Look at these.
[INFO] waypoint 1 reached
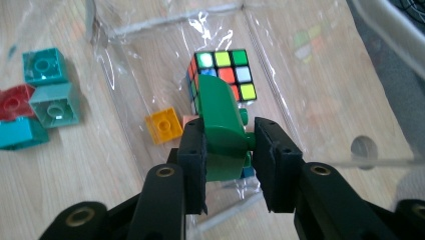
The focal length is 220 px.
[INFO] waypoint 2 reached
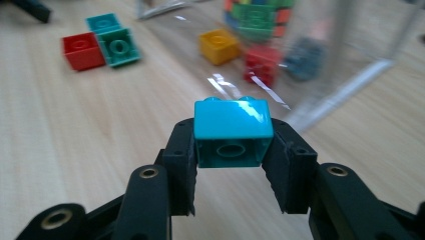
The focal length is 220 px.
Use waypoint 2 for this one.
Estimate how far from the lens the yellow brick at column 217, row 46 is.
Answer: 8.8 in or so.
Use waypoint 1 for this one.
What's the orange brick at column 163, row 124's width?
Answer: It's about 1.3 in across.
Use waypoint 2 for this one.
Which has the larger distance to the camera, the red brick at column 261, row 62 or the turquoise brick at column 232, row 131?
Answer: The red brick, I'd say.
